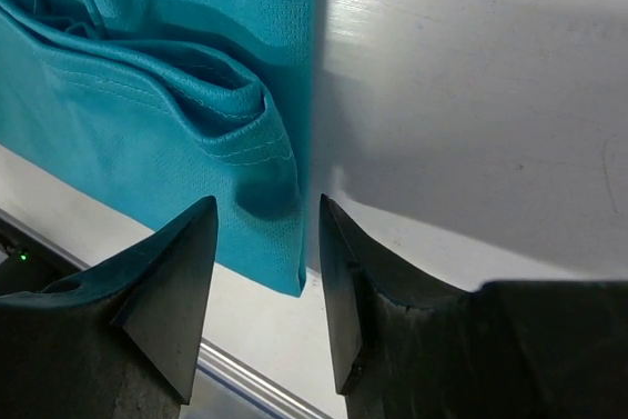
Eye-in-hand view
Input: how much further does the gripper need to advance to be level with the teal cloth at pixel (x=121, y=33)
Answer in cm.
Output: 3.8 cm
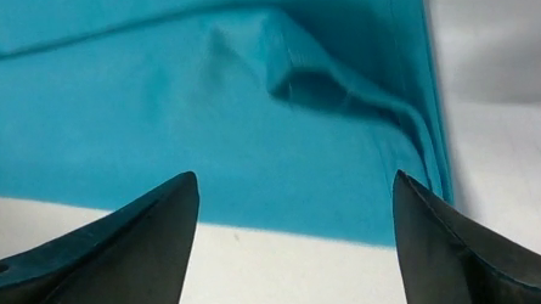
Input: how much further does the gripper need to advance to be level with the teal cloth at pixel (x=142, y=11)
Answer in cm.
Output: 8.4 cm
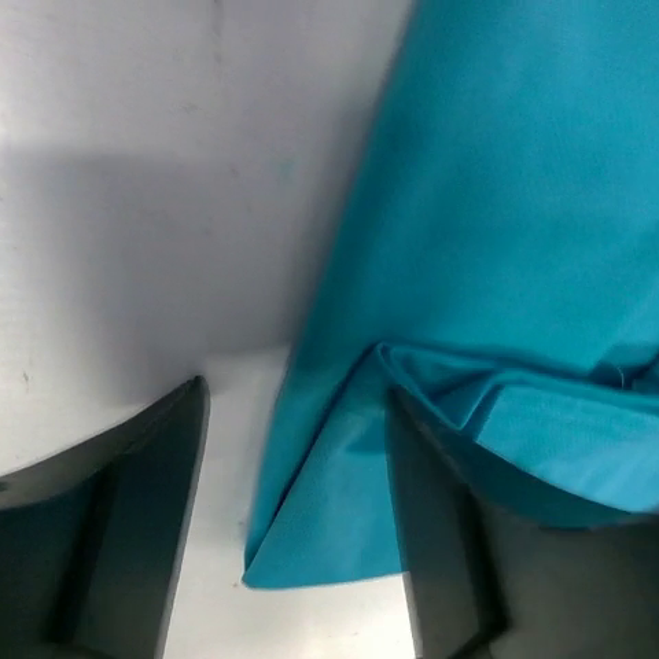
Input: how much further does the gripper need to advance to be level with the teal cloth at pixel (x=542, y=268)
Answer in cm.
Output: 3.1 cm
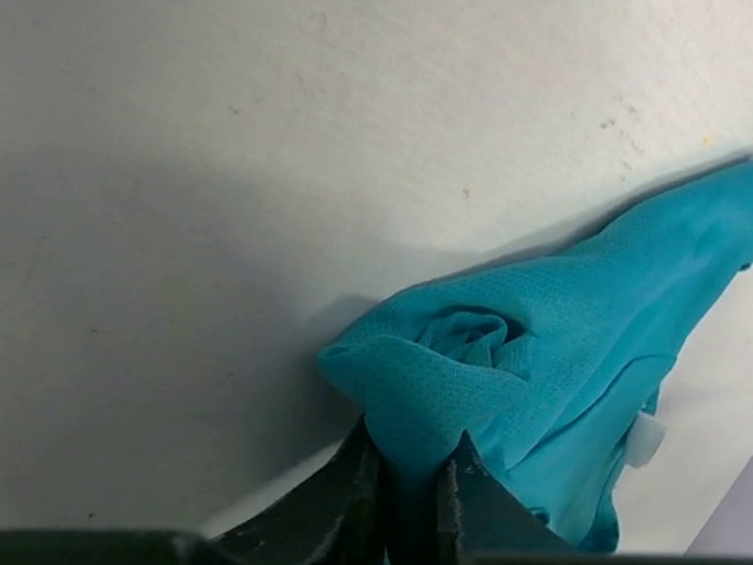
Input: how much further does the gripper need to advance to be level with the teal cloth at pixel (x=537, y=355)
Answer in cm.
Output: 2.6 cm
